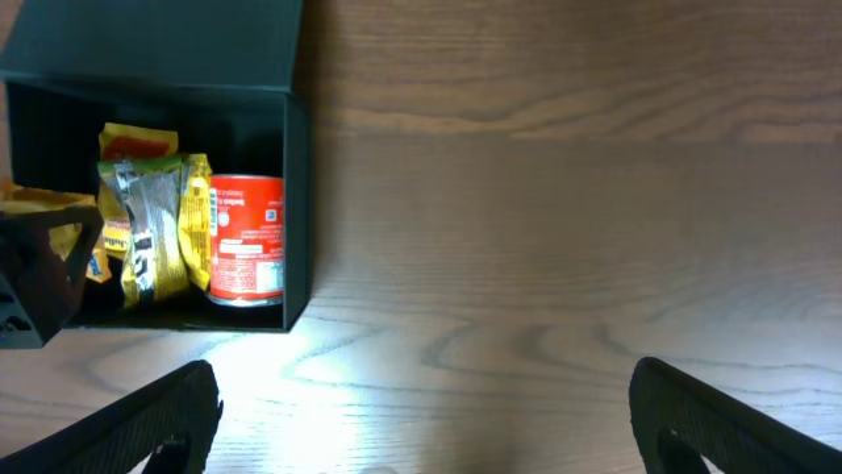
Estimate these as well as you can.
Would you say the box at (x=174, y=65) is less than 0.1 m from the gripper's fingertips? no
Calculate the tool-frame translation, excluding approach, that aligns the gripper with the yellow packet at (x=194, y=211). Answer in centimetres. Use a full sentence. To line the gripper up with the yellow packet at (x=194, y=211) in its own frame, it should move 18.4 cm left and 5.5 cm down.
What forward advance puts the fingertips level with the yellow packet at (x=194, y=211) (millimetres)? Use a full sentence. Only counting the approach direction, the yellow packet at (x=194, y=211) is forward of the fingertip plane by 251 mm.
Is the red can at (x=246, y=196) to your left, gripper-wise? yes
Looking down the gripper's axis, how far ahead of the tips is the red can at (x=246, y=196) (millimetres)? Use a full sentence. Moving straight along its axis, the tool tip reaches the level of the red can at (x=246, y=196) after 237 mm.
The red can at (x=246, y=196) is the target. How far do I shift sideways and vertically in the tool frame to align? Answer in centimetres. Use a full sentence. To center the red can at (x=246, y=196) on the tool axis, the gripper moves 13.2 cm left and 3.8 cm down.
